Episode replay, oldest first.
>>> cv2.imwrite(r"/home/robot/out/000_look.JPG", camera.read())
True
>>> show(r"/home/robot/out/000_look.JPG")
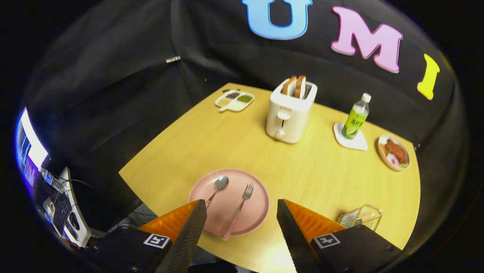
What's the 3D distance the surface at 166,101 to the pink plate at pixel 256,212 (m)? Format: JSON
{"estimate_m": 0.966}
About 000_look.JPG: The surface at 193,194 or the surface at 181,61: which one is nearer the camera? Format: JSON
{"estimate": "surface at 193,194"}
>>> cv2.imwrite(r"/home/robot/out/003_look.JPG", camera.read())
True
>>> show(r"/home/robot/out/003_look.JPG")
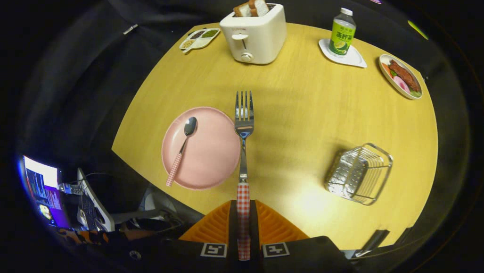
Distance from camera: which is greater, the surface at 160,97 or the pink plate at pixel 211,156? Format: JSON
{"estimate": "surface at 160,97"}
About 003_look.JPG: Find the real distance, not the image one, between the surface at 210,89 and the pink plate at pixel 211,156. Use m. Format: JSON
{"estimate_m": 0.214}
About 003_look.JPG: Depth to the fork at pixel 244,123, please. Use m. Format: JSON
{"estimate_m": 0.176}
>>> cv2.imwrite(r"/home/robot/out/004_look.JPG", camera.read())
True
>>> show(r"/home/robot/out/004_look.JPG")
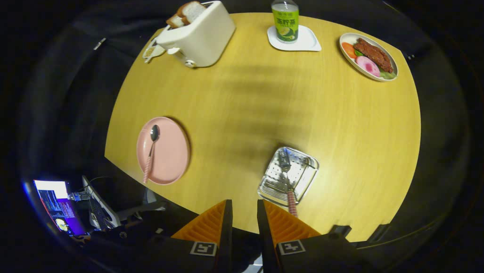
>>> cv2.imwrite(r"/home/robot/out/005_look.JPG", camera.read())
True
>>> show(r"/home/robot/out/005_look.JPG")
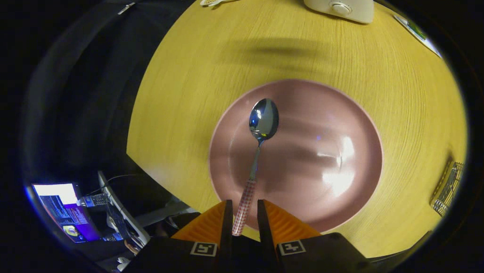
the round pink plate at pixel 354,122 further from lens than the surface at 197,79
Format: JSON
{"estimate": false}
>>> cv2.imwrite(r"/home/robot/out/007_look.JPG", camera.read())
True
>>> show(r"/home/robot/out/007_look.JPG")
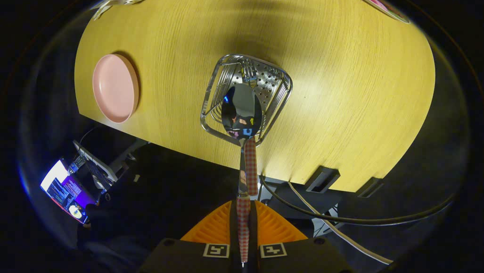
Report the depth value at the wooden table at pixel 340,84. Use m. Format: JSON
{"estimate_m": 0.187}
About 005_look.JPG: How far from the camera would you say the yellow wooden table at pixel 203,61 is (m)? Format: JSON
{"estimate_m": 0.252}
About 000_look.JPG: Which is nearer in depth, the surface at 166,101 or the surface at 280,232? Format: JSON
{"estimate": "surface at 280,232"}
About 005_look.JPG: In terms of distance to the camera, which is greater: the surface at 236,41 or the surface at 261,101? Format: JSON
{"estimate": "surface at 236,41"}
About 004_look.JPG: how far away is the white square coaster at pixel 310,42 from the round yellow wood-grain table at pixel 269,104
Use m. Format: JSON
{"estimate_m": 0.250}
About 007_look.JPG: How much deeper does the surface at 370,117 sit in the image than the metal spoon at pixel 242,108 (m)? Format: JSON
{"estimate_m": 0.056}
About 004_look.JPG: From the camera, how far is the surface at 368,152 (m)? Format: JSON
{"estimate_m": 0.258}
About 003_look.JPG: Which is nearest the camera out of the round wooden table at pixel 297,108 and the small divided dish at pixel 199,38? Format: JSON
{"estimate": "round wooden table"}
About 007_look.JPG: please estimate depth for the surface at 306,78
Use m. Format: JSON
{"estimate_m": 0.200}
